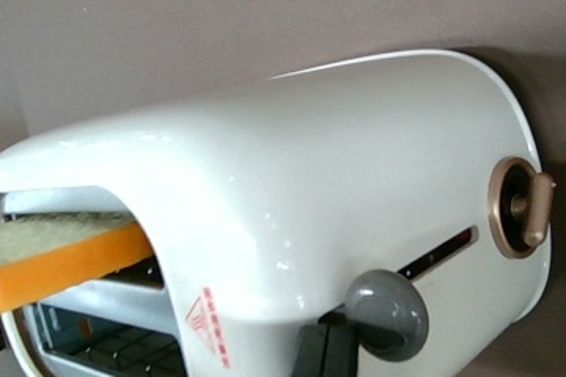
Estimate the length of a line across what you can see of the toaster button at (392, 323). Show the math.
True size ≈ 2.5 cm
Edges: (361, 274), (414, 356)
Apparent size = √((414 - 361)² + (356 - 274)²) = 98 px
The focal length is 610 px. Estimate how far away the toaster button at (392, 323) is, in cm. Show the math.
Distance from the camera = focal length · true size / apparent size = 610 · 2.5 / 98 = 15.6 cm
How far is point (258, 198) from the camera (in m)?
0.17
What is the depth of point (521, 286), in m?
0.25
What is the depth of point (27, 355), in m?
0.28
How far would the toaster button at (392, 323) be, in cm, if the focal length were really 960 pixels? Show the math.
Distance from the camera = focal length · true size / apparent size = 960 · 2.5 / 98 = 24.5 cm
